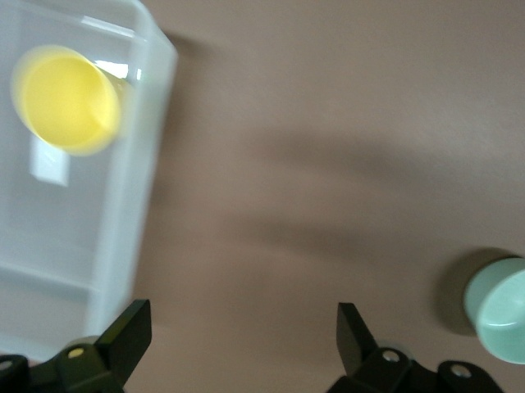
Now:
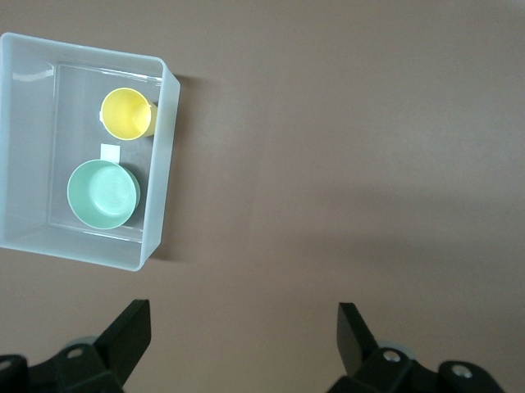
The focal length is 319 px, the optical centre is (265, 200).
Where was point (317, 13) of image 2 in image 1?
out of view
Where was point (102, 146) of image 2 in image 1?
[39, 140]
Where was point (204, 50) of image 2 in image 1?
out of view
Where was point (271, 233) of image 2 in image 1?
[298, 298]
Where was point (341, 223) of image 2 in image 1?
[405, 293]
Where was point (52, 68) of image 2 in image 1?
out of view
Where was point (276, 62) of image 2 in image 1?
[346, 29]
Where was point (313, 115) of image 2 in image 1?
[393, 127]
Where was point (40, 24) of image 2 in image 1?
out of view
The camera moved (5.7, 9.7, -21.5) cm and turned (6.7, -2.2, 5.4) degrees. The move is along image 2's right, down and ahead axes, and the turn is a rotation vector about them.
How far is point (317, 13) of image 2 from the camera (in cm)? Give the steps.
Same point in image 1: out of view, so can't triangulate
Depth ≈ 52.6 cm
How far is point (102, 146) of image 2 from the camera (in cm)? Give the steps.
Same point in image 1: (39, 140)
Lens distortion: small
With the camera's turn undone = (39, 140) rotated by (-6.7, 2.2, -5.4) degrees = (57, 199)
Parallax in y = 199 - 146 = 53 px
Pixels from centre = 199 - 200 = -1 px
Depth = (focal length × move down - pixels from centre × move ahead) / parallax = (319 × 9.7 - (-1) × (-21.5)) / 53 = (3094.3 - 21.5) / 53 = 3072.8 / 53 = 58.0 cm
